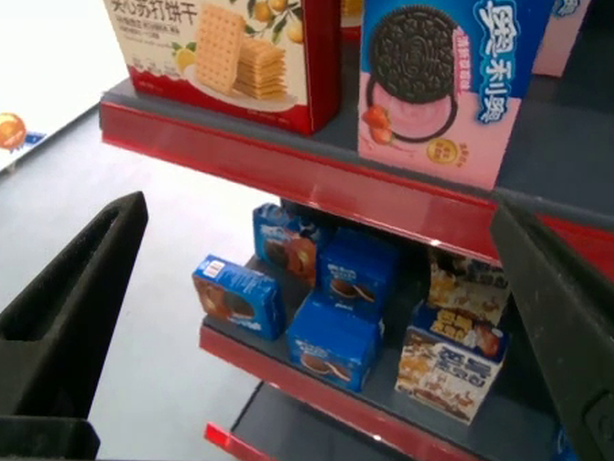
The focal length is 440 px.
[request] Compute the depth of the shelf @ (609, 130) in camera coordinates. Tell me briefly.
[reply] About 31.0 cm.
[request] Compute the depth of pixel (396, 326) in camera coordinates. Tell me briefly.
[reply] About 66.3 cm.
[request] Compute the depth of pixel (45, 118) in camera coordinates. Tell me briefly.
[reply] About 183.7 cm.
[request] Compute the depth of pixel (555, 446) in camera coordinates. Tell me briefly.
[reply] About 54.1 cm.
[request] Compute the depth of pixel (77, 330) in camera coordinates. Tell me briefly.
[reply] About 8.5 cm.
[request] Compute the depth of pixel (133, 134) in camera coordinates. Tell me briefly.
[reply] About 39.3 cm.
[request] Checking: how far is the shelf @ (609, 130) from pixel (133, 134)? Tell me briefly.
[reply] Just about 37.3 cm.
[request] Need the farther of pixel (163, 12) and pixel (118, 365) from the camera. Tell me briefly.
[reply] Pixel (118, 365) is further away.
